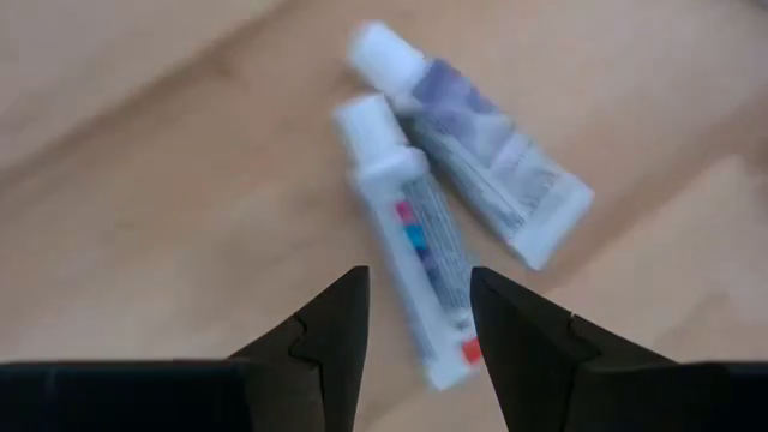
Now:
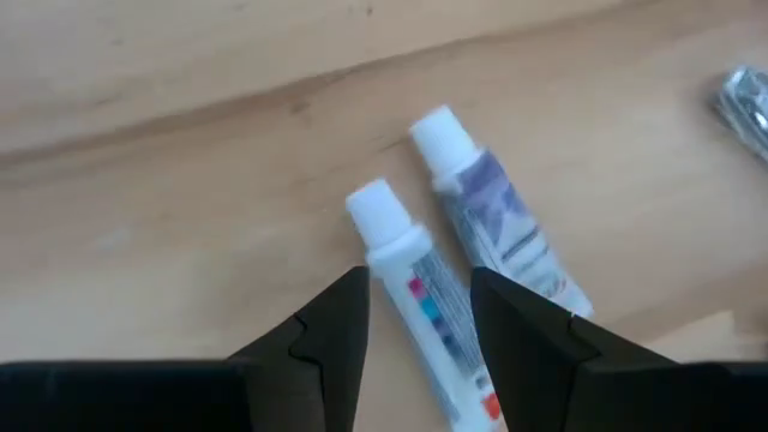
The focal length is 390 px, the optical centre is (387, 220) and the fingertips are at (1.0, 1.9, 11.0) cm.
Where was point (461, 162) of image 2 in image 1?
[413, 76]
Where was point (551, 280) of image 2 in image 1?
[542, 177]
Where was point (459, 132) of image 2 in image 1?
[400, 45]
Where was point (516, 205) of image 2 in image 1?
[484, 107]
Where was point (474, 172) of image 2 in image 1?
[430, 82]
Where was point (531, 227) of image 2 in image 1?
[507, 126]
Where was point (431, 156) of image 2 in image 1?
[381, 79]
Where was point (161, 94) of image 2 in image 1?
[71, 99]
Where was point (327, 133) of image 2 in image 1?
[265, 89]
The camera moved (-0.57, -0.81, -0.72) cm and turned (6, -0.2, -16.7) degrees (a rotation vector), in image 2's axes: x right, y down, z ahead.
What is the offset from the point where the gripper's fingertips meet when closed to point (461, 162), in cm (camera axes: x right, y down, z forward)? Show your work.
In image 1: (413, 76)
Lens distortion: small
Without the rotation = (413, 76) rotated by (-6, 0.2, 16.7) degrees = (447, 133)
Disparity in y = 133 - 162 = -29 px
Pixels from centre = 133 - 220 = -87 px
Depth = (focal length * move down - pixels from centre * move ahead) / disparity = (390 * (-0.81) - (-87) * (-0.72)) / (-29) = (-315.9 - 62.64) / (-29) = -378.54 / (-29) = 13.1 cm
Right of the camera = (x - centre x) * depth / focal length = (461 - 387) * 13.1 / 390 = 2.5 cm
Down from the camera = (y - centre y) * depth / focal length = (162 - 220) * 13.1 / 390 = -1.9 cm
From the fingertips = (right, down, depth) - fingertips = (2.5, -1.9, 13.1) - (1.0, 1.9, 11.0) = (1.5, -3.8, 2.1) cm
Is that point where the fingertips would close? no
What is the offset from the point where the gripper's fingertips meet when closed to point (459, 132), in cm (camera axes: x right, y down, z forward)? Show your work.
In image 1: (400, 45)
Lens distortion: small
Without the rotation = (400, 45) rotated by (-6, 0.2, 16.7) degrees = (443, 102)
Disparity in y = 102 - 132 = -30 px
Pixels from centre = 102 - 220 = -118 px
Depth = (focal length * move down - pixels from centre * move ahead) / disparity = (390 * (-0.81) - (-118) * (-0.72)) / (-30) = (-315.9 - 84.96) / (-30) = -400.86 / (-30) = 13.4 cm
Right of the camera = (x - centre x) * depth / focal length = (459 - 387) * 13.4 / 390 = 2.5 cm
Down from the camera = (y - centre y) * depth / focal length = (132 - 220) * 13.4 / 390 = -3.0 cm
From the fingertips = (right, down, depth) - fingertips = (2.5, -3.0, 13.4) - (1.0, 1.9, 11.0) = (1.5, -4.9, 2.4) cm
Is that point where the fingertips would close? no
